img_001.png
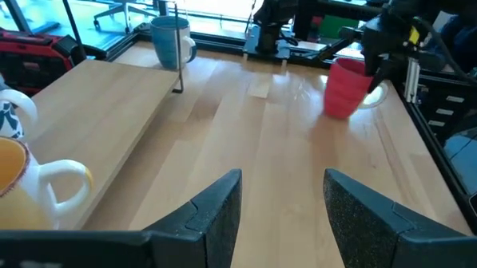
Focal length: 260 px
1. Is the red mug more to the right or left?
right
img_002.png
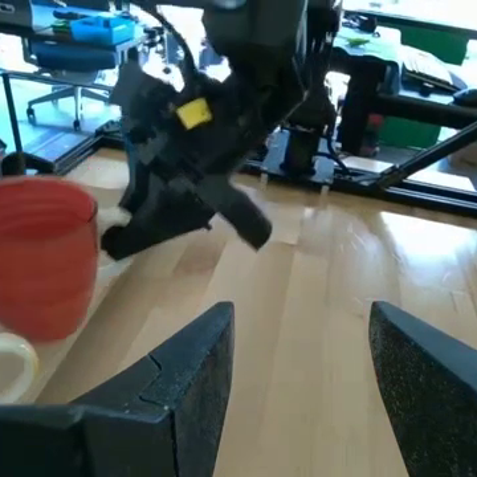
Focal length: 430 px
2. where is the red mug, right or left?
left
